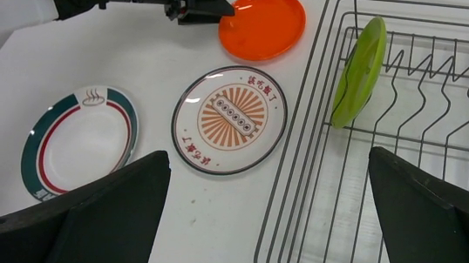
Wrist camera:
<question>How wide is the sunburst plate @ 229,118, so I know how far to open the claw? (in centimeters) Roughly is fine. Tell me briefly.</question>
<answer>The sunburst plate @ 229,118 is approximately 18 cm in width.</answer>
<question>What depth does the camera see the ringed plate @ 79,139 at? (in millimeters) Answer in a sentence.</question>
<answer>The ringed plate @ 79,139 appears at a camera distance of 555 mm.</answer>
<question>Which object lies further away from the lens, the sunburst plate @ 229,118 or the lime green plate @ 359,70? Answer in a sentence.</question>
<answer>Of the pair the sunburst plate @ 229,118 and the lime green plate @ 359,70, the one farther out is the sunburst plate.</answer>
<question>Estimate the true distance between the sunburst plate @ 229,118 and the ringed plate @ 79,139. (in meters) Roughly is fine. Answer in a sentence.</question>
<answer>The ringed plate @ 79,139 lies at a distance from the sunburst plate @ 229,118 of about 0.25 m.</answer>
